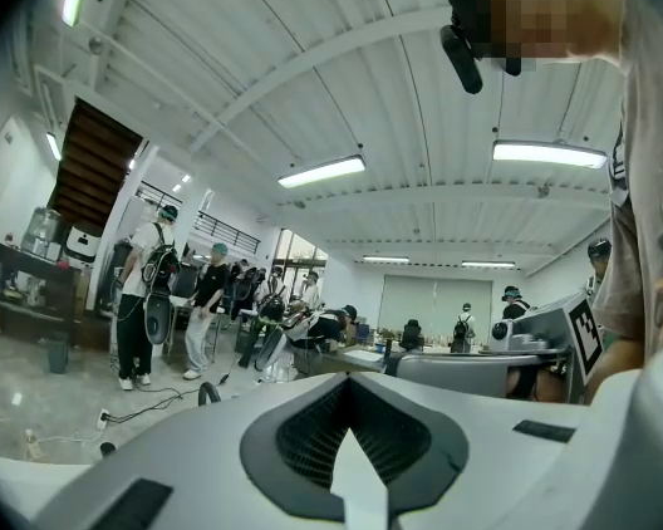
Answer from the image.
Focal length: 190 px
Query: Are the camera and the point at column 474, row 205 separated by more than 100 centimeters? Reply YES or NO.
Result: YES
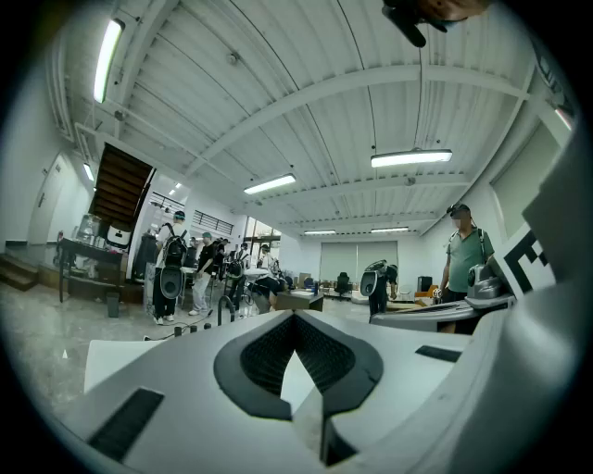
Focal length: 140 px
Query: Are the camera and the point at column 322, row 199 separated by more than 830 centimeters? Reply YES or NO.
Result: NO
